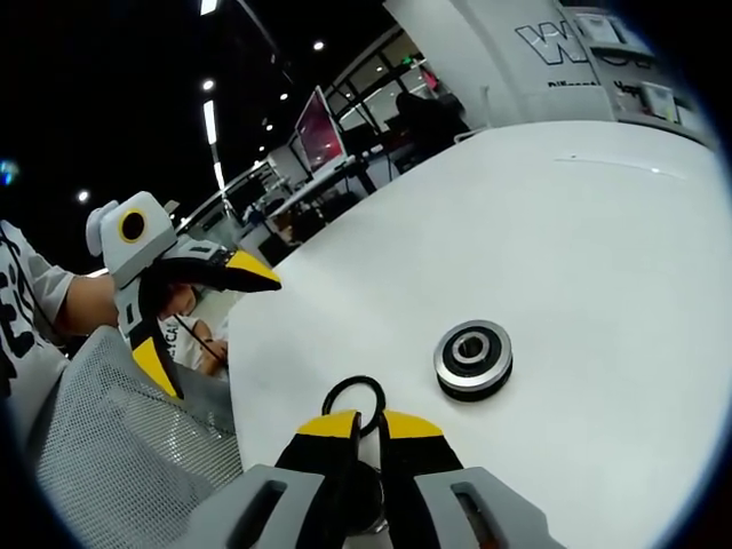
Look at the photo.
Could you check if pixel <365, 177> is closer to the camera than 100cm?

Yes

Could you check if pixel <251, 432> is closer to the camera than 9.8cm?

No

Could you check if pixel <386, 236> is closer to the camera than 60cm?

Yes

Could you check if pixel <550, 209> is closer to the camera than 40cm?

Yes

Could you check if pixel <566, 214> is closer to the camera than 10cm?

No

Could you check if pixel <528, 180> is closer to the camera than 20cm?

No

